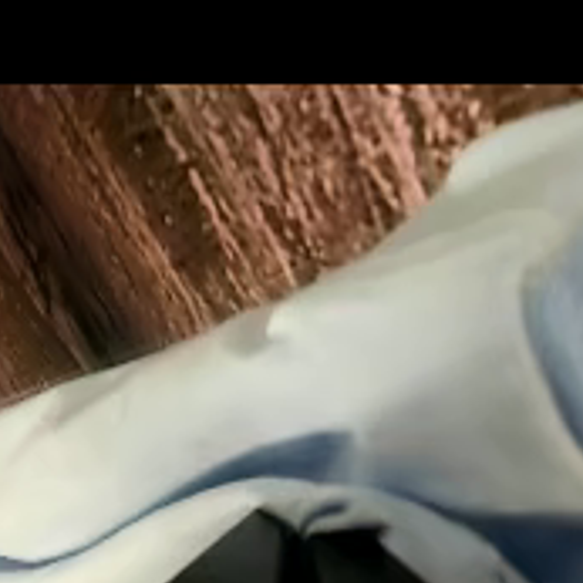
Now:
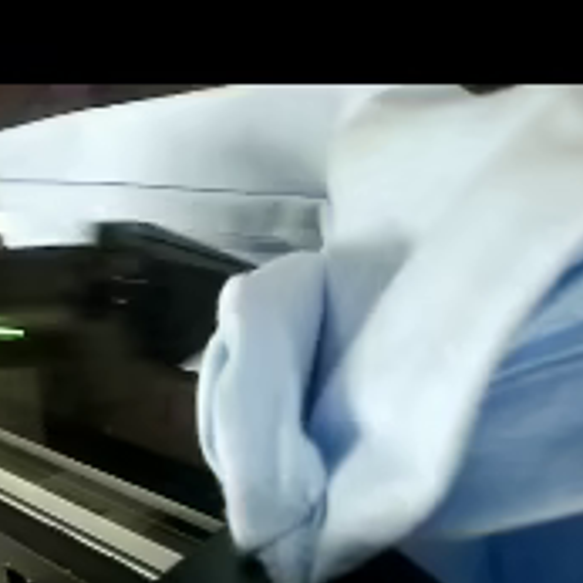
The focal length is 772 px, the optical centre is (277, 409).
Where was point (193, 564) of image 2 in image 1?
on the gripper
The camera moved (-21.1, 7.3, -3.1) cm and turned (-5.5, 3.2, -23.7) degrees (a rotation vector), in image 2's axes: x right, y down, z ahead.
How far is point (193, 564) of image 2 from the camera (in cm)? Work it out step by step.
Same point in image 1: it moves with the camera, so can't triangulate
Depth by eye ~ 12.3 cm
